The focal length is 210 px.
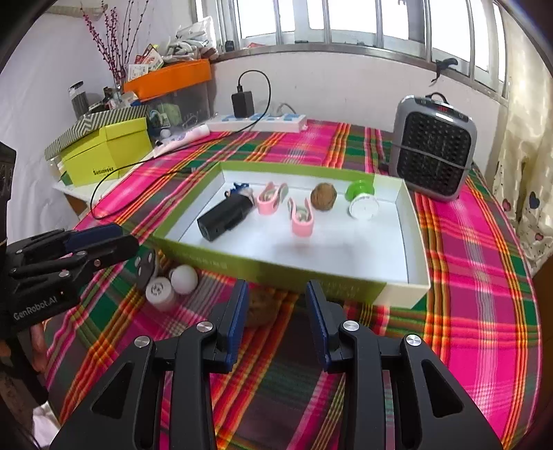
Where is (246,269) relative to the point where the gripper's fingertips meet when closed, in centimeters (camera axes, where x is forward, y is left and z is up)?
(3.4, 2.3, 0.7)

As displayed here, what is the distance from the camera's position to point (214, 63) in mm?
508

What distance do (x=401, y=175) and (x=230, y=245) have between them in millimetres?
234

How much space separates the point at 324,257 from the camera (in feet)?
0.628

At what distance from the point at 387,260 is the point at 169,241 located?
20.1 centimetres

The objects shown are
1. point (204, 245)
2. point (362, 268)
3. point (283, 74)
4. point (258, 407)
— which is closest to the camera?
point (258, 407)

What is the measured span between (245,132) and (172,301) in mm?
410

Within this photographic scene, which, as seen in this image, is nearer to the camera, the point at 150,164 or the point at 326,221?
the point at 326,221

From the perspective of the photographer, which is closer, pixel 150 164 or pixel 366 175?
pixel 366 175

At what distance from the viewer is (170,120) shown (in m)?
0.507

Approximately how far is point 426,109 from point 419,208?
12.7cm

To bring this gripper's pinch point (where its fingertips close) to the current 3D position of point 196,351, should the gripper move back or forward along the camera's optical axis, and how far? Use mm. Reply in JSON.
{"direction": "back", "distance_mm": 66}

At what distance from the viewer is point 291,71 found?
0.471 metres

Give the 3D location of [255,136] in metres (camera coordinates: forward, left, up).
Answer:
(0.424, 0.041, 0.205)

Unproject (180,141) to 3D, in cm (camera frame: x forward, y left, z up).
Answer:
(42.4, 21.6, 20.9)

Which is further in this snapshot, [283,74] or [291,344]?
[283,74]

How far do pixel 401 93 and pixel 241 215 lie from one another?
532mm

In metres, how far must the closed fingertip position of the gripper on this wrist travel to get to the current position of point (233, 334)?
0.056

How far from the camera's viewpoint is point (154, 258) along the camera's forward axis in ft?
0.564

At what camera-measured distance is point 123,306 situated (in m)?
0.165

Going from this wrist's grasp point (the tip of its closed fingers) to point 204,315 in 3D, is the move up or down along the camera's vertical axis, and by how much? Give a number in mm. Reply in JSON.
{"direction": "down", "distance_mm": 32}

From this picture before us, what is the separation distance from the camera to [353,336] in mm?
71

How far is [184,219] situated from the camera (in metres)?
0.222

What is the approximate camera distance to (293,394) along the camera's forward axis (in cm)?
11.3

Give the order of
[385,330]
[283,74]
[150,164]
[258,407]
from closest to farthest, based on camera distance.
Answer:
[258,407]
[385,330]
[150,164]
[283,74]

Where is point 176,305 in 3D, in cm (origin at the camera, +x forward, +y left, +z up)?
(16.4, 8.6, -6.4)

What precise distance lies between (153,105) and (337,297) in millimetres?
667
